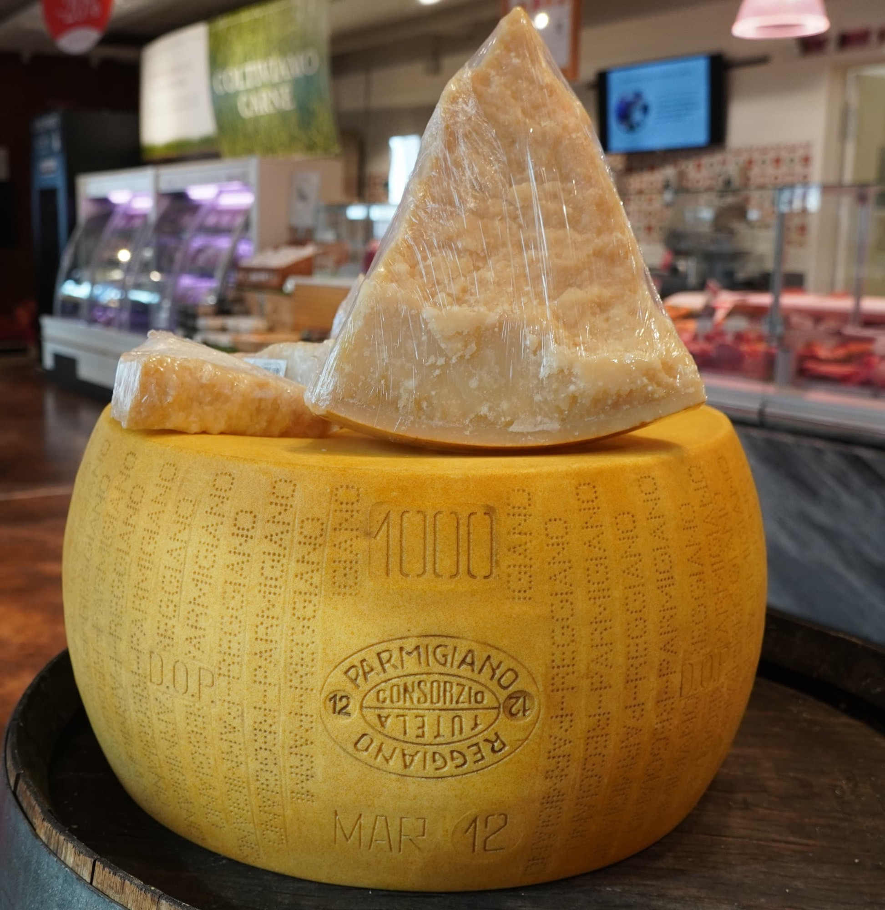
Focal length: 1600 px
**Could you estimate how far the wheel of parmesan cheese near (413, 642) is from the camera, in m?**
0.868 meters

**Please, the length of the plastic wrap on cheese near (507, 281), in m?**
0.250 meters

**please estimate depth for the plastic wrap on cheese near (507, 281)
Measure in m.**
0.931 meters

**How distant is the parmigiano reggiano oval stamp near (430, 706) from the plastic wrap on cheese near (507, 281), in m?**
0.249 meters

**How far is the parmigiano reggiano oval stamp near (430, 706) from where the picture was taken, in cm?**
87.3 centimeters

